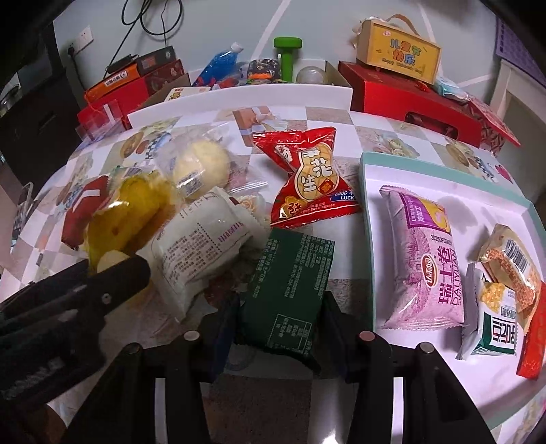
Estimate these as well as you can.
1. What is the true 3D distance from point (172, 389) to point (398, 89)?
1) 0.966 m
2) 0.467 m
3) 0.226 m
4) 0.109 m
2
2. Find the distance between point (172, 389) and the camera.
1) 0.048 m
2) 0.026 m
1
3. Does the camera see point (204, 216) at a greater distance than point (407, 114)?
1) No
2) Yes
1
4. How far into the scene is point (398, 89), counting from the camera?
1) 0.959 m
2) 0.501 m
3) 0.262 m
3
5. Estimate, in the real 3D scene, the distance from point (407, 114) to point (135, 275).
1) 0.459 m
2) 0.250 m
1
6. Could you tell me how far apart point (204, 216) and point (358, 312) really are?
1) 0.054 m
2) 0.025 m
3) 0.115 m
3
